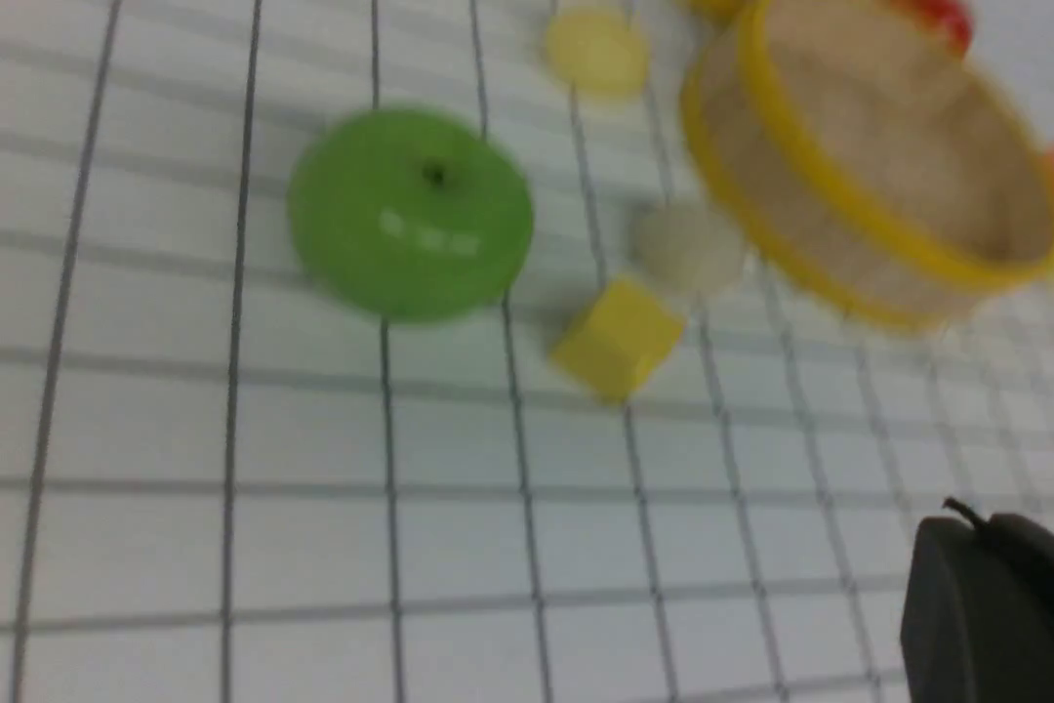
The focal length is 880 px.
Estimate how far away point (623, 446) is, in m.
0.34
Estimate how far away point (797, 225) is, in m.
0.42
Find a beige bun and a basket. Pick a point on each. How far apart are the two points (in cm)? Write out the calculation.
Beige bun: pixel (685, 248), depth: about 38.6 cm
Basket: pixel (831, 177), depth: about 39.6 cm
Gap in the image plane: about 7.4 cm
Depth gap = 39.6 - 38.6 = 1.0 cm
Total distance = sqrt(gap in the image plane^2 + depth gap^2) = sqrt(7.4^2 + 1.0^2) = 7.5 cm
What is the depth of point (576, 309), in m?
0.36
